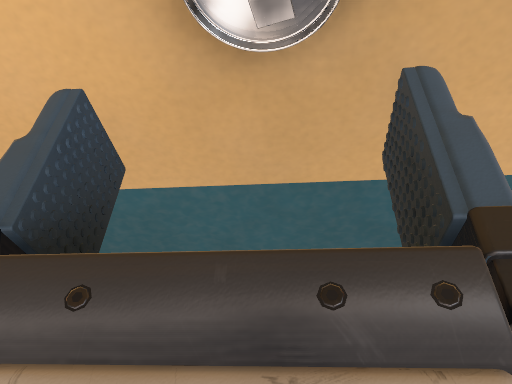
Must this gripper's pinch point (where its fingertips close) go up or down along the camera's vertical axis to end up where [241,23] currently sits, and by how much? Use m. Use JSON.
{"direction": "up", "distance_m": 0.037}

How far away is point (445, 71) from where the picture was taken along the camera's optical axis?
0.590ft

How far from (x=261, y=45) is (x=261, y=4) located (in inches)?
0.60

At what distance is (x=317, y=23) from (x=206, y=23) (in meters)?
0.039

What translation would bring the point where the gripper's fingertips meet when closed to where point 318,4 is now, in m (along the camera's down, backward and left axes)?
(-0.041, -0.002, -0.025)

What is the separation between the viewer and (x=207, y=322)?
62 mm

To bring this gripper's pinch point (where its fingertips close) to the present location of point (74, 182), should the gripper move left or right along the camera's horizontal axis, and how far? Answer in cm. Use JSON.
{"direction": "left", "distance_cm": 4.8}

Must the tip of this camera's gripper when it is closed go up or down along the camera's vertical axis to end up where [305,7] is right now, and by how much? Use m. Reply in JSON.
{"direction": "up", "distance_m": 0.041}

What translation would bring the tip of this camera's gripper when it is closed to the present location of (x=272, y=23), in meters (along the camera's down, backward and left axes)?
(-0.037, -0.006, -0.010)

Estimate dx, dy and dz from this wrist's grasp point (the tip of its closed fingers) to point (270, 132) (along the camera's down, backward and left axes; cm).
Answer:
(-1.1, -8.4, -1.2)

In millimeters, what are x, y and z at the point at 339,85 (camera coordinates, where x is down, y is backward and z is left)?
(-52, -188, -41)

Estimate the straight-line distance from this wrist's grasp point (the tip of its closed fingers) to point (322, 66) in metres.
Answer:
0.071

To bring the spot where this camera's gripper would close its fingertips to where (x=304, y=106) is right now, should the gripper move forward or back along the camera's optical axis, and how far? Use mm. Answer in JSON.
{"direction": "forward", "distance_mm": 69}

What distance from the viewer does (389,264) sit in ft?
0.213

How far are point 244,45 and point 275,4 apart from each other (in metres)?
0.018

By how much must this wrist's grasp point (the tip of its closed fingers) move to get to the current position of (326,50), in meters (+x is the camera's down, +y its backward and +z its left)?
(-0.041, -0.044, -0.036)

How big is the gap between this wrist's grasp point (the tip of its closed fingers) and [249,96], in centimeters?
7.1

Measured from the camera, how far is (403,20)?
16.2cm

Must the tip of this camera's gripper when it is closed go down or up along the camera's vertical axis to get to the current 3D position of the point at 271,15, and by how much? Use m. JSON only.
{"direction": "up", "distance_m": 0.039}

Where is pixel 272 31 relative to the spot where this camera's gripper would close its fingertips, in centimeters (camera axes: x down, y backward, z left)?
(-3.5, -1.0, -1.0)
